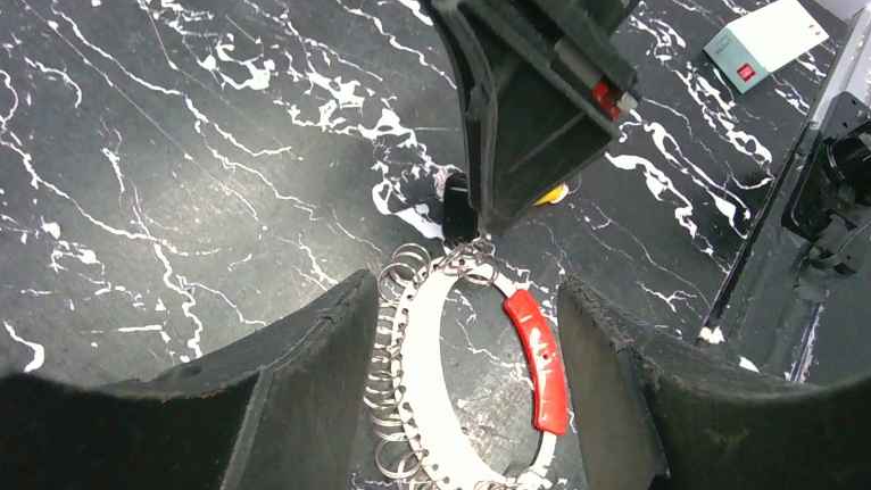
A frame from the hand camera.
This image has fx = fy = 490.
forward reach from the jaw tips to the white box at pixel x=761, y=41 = 309 millimetres
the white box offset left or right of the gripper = 253 millimetres right
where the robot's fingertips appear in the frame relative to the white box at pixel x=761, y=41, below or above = below
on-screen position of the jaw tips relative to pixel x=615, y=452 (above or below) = above
